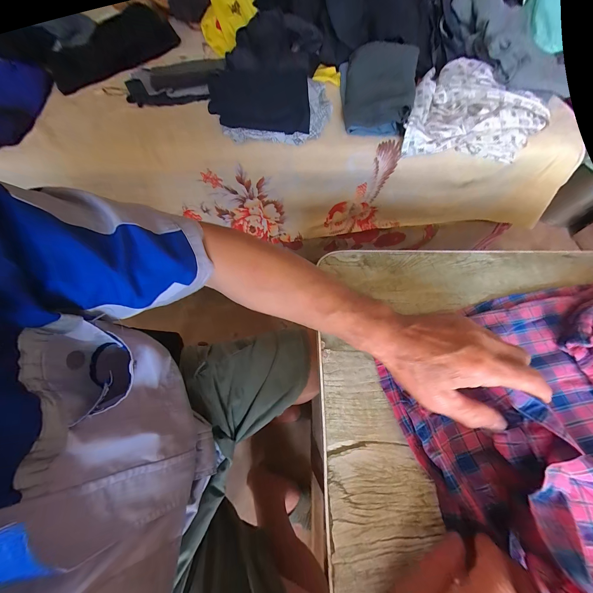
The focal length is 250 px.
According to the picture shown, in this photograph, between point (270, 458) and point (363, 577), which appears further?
point (270, 458)

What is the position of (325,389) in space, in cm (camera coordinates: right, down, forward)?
(3.1, 10.1, 27.0)

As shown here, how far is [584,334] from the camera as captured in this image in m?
0.268

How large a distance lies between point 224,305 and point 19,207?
0.873 meters

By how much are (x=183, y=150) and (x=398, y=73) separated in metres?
0.524

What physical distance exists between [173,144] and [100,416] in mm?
579

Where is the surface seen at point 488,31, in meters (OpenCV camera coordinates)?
(0.417, -0.575, 0.543)

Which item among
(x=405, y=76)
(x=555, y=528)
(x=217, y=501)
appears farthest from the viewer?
(x=405, y=76)

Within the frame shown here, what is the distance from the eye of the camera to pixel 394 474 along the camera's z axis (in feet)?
0.780

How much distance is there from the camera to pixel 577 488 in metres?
0.227

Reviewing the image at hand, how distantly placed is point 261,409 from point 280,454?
424 mm

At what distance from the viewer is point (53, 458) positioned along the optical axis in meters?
0.188

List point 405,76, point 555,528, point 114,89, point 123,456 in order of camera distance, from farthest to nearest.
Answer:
point 114,89, point 405,76, point 123,456, point 555,528

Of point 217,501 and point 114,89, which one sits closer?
point 217,501

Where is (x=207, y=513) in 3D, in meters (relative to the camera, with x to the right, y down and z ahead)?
(-0.134, 0.326, 0.377)

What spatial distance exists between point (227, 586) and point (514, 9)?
132.5 centimetres

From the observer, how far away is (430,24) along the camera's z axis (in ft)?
1.931

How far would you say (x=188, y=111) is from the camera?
60.6cm

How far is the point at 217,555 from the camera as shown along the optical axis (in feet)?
1.159

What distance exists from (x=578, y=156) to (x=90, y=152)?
3.920ft

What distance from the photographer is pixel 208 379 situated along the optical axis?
0.420 meters

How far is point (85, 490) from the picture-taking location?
208mm

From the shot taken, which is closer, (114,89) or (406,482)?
(406,482)
